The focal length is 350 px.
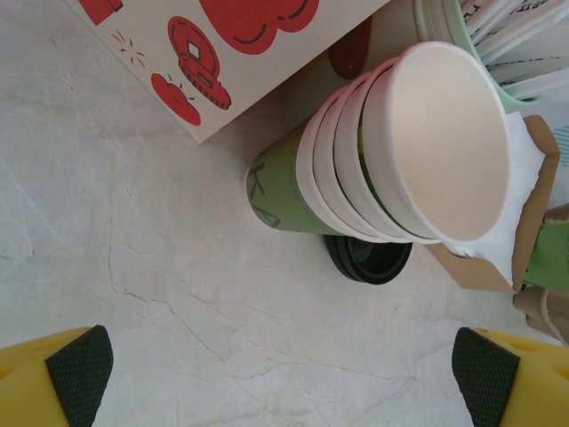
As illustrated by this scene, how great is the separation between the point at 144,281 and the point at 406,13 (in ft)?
0.717

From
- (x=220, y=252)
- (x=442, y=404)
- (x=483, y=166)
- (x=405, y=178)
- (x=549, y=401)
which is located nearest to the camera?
(x=549, y=401)

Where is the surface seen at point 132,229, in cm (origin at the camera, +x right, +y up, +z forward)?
(-9.5, -0.9, 22.5)

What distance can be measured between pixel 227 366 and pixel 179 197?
0.124m

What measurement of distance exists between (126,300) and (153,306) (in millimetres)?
17

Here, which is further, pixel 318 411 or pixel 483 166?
pixel 318 411

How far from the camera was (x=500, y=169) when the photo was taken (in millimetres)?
169

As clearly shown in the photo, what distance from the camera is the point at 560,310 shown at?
45.2cm

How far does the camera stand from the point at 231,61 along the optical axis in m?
0.168

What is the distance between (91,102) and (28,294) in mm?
120

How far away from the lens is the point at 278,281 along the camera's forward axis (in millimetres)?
277

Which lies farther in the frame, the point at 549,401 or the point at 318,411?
the point at 318,411

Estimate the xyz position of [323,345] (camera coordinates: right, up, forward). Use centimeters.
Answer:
(3.7, -11.0, 29.3)

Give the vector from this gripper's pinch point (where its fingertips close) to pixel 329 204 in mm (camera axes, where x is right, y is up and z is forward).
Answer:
(23, 40, 74)

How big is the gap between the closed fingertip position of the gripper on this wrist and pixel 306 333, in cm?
20.4

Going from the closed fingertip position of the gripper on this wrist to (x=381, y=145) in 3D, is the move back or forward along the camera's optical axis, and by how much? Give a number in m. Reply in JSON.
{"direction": "forward", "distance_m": 0.035}

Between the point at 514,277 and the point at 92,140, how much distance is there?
0.405 meters

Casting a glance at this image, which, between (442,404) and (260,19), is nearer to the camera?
(260,19)

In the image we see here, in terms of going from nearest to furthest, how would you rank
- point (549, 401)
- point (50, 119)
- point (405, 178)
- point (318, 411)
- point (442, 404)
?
point (549, 401) → point (405, 178) → point (50, 119) → point (318, 411) → point (442, 404)

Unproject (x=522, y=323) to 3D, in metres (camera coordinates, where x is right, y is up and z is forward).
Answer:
(0.323, -0.144, 0.459)

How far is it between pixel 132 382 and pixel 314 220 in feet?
0.503

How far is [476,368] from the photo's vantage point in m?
0.085

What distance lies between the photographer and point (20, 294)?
0.192m

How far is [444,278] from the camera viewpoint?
0.382 m

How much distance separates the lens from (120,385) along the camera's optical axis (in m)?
0.214

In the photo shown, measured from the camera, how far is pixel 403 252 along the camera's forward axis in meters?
0.307

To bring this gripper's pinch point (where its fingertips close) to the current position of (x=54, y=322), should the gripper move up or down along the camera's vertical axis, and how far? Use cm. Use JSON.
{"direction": "down", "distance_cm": 2.7}
